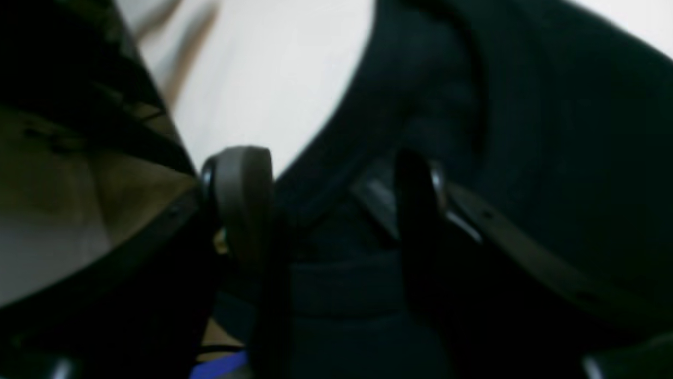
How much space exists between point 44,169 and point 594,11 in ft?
6.53

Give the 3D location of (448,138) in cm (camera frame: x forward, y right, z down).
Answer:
(14.1, 5.3, -2.4)

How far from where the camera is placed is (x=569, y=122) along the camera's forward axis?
0.468 feet

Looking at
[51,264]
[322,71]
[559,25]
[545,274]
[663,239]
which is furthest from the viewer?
[51,264]

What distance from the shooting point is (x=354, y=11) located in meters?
0.20

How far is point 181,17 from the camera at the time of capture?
0.868 ft

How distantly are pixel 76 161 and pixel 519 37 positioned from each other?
2.02 meters

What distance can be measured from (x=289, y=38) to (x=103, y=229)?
1717 mm

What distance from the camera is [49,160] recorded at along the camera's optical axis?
4.741ft

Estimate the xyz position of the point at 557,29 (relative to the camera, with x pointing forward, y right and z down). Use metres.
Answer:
(0.153, 0.113, -0.082)

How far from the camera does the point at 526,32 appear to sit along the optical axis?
156mm

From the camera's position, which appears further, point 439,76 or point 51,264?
point 51,264

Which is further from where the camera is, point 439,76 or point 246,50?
point 246,50

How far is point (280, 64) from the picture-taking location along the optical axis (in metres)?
0.21

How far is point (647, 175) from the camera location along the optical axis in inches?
5.03

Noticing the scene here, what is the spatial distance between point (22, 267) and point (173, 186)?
2.139 feet

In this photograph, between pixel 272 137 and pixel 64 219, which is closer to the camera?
pixel 272 137

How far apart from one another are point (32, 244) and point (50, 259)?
0.09 m

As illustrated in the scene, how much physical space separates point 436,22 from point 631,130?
0.356 feet

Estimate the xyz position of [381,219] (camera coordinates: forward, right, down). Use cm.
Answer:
(14.0, 2.1, 1.4)

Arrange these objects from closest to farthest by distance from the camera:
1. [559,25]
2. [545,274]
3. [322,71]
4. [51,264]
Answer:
[545,274], [559,25], [322,71], [51,264]

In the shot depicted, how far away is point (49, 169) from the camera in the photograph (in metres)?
1.43

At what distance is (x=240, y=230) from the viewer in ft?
0.28
